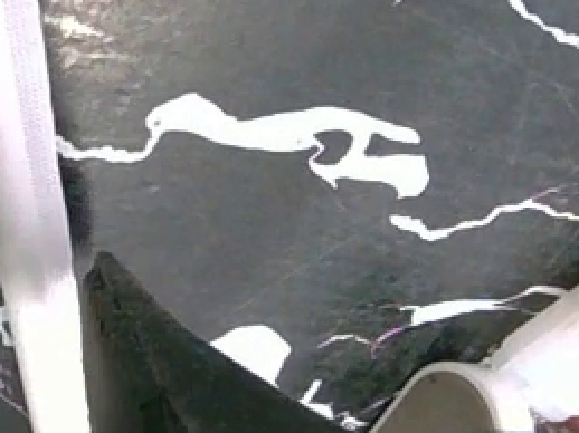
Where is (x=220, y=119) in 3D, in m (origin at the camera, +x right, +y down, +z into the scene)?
(-0.010, -0.014, 0.145)

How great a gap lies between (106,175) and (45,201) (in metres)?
0.011

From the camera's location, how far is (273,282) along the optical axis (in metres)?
0.173

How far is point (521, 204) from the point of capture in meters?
0.183

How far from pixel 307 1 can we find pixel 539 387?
99 millimetres

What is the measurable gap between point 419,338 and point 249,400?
0.367 ft

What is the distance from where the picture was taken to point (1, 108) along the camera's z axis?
0.123 m

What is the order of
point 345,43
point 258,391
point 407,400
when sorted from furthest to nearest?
point 407,400
point 345,43
point 258,391

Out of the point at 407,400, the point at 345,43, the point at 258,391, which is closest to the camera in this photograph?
the point at 258,391

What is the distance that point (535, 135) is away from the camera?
0.173 meters

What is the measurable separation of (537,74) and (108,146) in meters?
0.068

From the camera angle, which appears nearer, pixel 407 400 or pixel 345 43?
pixel 345 43

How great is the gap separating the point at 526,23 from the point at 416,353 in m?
0.073

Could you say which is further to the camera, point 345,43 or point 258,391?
point 345,43

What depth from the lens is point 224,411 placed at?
0.086 metres

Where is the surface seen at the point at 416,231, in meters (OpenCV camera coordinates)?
(0.020, 0.002, 0.178)

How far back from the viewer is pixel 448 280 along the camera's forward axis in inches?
7.49

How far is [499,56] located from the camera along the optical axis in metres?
0.158

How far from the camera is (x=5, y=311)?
153 mm

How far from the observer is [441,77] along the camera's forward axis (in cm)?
15.6

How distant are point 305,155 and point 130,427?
8.2 cm

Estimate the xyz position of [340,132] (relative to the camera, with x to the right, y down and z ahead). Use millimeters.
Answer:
(7, -13, 156)

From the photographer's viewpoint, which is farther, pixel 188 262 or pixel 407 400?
pixel 407 400
